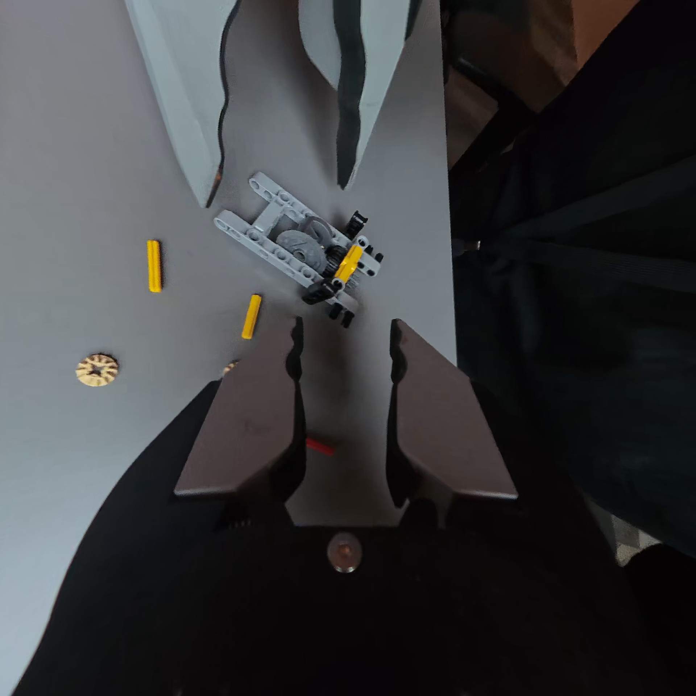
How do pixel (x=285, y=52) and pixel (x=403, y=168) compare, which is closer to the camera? pixel (x=285, y=52)
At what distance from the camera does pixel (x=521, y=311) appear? 24.2 centimeters
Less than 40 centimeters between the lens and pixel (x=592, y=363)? yes
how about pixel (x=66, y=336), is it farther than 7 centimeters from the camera yes
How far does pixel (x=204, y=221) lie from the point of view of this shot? 14.8 centimeters
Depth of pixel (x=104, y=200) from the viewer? 12.8 centimeters
